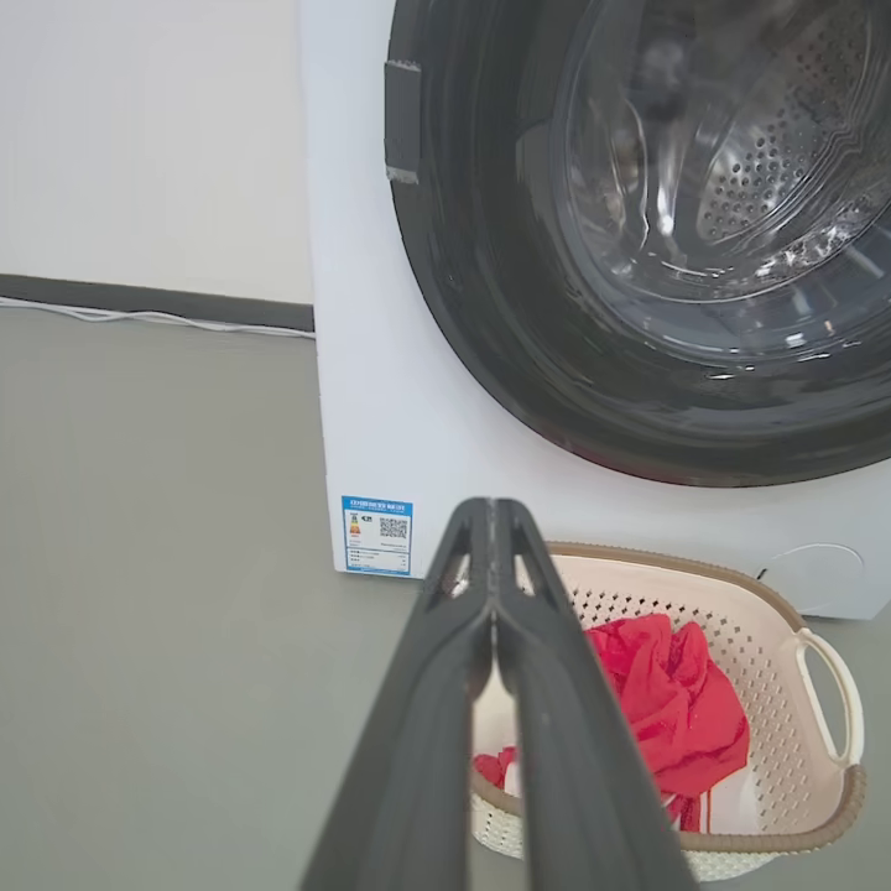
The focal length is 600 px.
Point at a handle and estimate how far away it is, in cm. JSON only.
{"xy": [807, 635], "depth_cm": 47.1}
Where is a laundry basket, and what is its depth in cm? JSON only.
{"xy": [796, 796], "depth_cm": 43.2}
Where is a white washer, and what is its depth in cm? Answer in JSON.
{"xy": [665, 344], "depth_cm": 44.3}
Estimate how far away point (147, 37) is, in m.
0.814
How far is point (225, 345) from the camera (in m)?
0.998
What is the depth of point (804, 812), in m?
0.415
